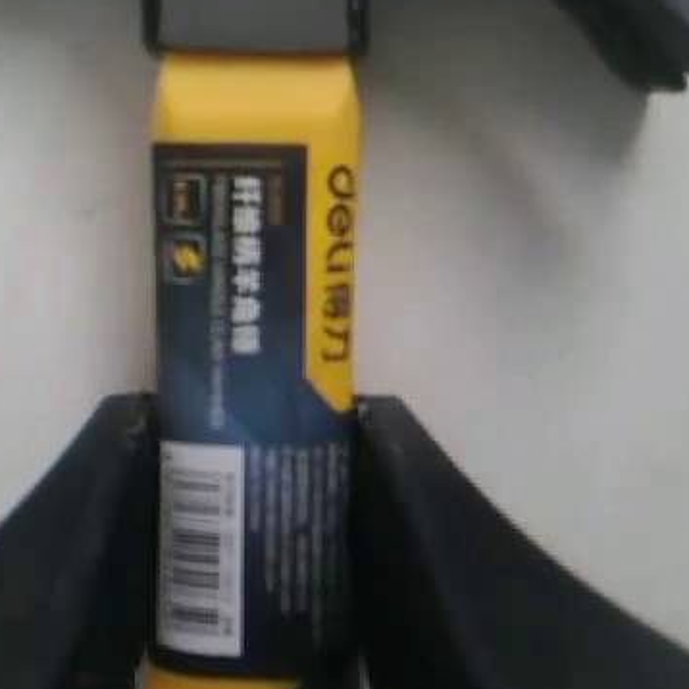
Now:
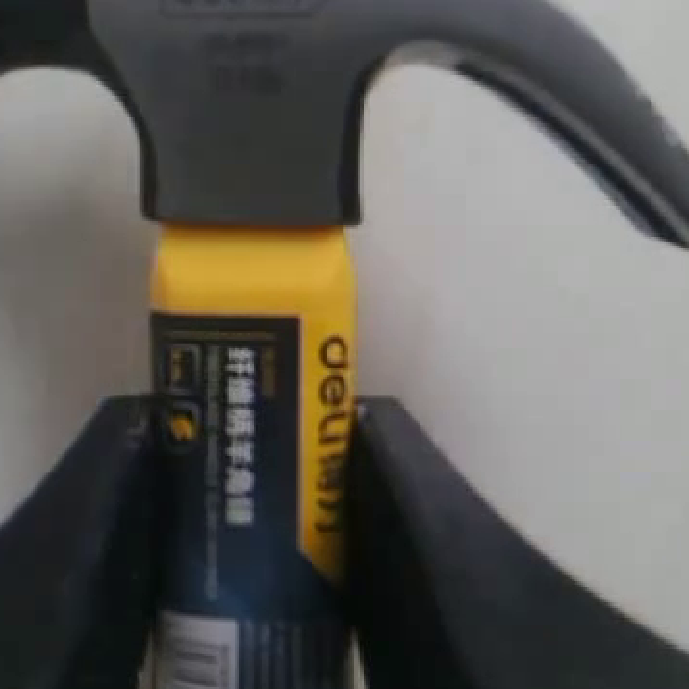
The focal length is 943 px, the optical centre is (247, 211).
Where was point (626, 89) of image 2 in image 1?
moved
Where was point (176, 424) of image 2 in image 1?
moved
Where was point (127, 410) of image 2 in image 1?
on the gripper
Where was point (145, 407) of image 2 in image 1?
on the gripper
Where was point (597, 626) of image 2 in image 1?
on the gripper
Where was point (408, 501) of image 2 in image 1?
on the gripper
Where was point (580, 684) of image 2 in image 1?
on the gripper
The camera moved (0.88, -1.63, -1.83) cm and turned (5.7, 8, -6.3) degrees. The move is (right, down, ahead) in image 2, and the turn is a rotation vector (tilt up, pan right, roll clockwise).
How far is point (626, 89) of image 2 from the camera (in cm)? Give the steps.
Same point in image 1: it moved, so can't triangulate
Depth ≈ 10.1 cm
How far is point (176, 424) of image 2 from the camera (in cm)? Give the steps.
Same point in image 1: it moved, so can't triangulate
Depth ≈ 9.9 cm
